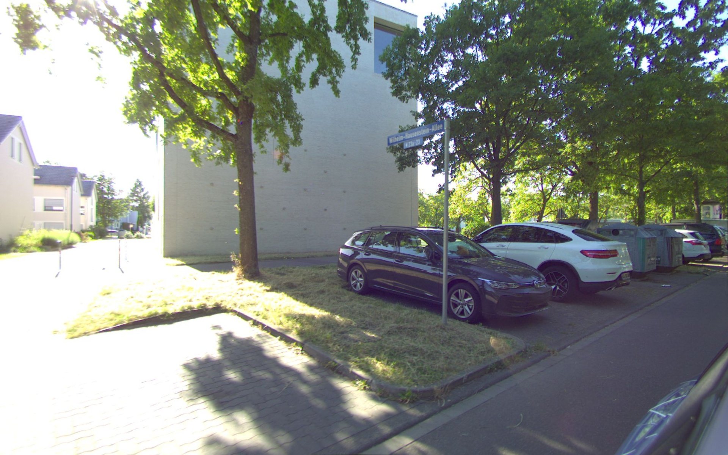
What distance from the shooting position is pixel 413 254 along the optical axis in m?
6.92

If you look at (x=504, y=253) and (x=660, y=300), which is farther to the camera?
(x=660, y=300)

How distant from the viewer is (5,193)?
2644cm

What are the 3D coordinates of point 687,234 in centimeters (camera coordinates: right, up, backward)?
(1345, -43, -1542)

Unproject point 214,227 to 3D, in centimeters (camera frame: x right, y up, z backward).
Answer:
(-762, -20, -1982)

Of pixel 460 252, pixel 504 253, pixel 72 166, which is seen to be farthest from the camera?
pixel 72 166

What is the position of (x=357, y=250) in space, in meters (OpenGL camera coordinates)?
(-0.04, -0.57, -8.24)

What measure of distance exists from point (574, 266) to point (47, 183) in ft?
190

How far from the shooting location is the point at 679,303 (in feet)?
24.8

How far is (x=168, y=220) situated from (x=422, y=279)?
52.9 ft

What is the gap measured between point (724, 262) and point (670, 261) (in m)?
6.33

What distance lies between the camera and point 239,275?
29.1ft

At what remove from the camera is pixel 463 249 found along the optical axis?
694cm

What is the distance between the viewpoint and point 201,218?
19486mm

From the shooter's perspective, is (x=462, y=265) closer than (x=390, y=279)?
Yes

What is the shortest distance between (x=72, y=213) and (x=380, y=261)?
58.1 m

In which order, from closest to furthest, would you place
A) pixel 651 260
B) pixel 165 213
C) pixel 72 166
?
pixel 651 260, pixel 165 213, pixel 72 166

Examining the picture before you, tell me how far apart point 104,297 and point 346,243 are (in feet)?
15.9

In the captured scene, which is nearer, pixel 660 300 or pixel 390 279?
pixel 390 279

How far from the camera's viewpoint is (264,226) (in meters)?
21.1

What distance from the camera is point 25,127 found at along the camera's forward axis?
29.8 metres

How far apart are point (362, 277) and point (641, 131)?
1420 centimetres

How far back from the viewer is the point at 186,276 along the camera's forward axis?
9.81 meters
